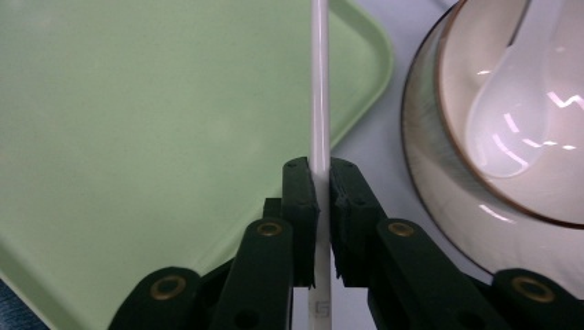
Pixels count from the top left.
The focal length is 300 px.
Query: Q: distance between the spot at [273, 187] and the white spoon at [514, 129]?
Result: Straight line: 13.7 cm.
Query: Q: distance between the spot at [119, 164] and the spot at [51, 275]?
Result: Straight line: 8.1 cm.
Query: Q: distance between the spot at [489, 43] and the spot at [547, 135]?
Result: Straight line: 6.9 cm.
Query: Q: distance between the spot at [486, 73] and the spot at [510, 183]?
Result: Straight line: 6.2 cm.
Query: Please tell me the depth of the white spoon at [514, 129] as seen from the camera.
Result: Around 15.8 cm.
